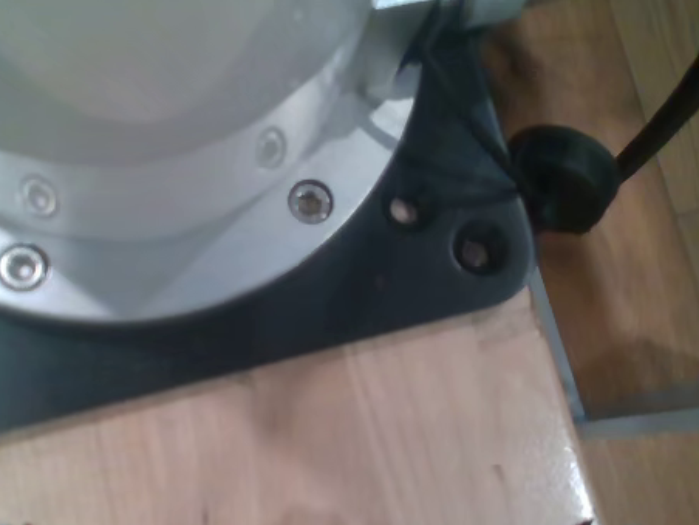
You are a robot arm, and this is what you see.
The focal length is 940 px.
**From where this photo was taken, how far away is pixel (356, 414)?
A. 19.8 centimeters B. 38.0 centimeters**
A.

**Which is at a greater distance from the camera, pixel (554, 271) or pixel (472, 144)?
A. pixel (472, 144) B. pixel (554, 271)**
B.

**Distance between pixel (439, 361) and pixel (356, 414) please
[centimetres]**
2.2 centimeters

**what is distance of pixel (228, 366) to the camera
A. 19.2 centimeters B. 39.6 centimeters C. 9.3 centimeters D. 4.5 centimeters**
A.

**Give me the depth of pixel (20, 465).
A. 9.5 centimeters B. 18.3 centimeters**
B.

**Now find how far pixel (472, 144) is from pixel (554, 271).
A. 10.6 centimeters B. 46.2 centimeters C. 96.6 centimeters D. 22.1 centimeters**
C.

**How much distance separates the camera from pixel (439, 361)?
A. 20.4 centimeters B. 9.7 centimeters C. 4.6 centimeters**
A.

